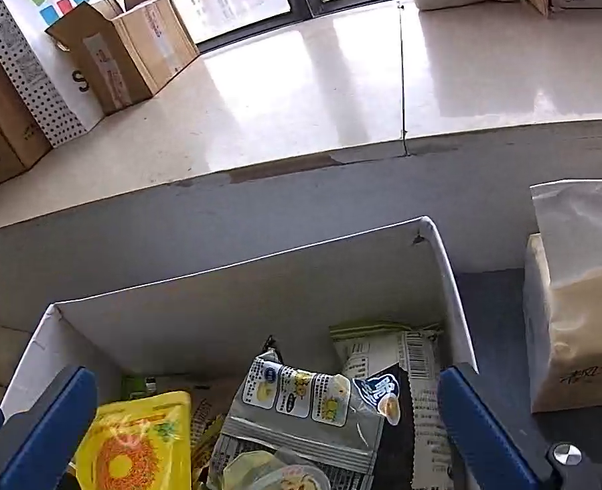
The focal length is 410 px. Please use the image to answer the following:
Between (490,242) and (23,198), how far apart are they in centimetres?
61.6

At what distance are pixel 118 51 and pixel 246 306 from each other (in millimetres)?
556

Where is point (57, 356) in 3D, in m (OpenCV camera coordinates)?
(-0.189, 0.088, 0.273)

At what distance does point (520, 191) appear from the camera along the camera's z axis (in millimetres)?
267

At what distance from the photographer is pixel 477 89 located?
29.2 centimetres

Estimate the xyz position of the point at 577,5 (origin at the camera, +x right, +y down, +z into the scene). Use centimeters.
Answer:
(36.5, -30.5, 37.4)

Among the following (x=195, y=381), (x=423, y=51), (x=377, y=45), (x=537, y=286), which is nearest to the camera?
(x=537, y=286)

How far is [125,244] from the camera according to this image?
416 mm

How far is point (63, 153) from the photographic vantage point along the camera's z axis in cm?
61.5

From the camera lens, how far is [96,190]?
0.40 metres

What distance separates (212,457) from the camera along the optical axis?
17.9cm

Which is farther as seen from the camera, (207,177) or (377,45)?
(377,45)

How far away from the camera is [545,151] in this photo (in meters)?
0.24

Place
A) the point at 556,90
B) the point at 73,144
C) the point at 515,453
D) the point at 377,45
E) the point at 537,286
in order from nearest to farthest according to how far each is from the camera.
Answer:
the point at 515,453 < the point at 537,286 < the point at 556,90 < the point at 377,45 < the point at 73,144

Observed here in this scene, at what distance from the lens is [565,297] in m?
0.19

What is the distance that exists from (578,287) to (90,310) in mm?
327

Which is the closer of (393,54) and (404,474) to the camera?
(404,474)

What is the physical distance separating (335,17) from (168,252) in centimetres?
50.1

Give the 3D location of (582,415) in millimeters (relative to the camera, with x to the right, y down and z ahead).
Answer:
(186, 108, 205)

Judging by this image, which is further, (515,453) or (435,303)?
(435,303)

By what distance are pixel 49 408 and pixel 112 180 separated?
374mm

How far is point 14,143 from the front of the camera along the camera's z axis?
0.61 meters

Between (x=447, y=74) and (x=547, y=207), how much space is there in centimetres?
19.0
